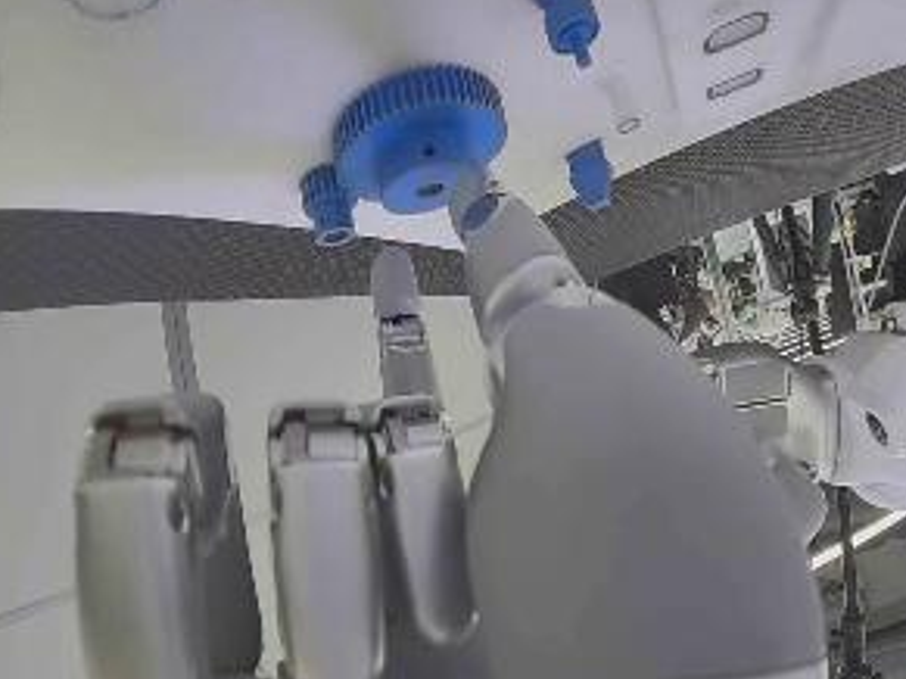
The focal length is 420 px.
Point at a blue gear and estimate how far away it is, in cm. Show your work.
Pixel: (406, 141)
Opposite edges: (351, 196), (481, 75)
Apparent span = sqrt((481 - 351)^2 + (196 - 75)^2) = 178 px
Physical span ≈ 5.7 cm
Distance from the camera = focal length * physical span / apparent span = 420 * 5.7 / 178 = 13.4 cm
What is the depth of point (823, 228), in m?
0.56
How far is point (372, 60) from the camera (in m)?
0.10
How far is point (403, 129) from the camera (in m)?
0.12
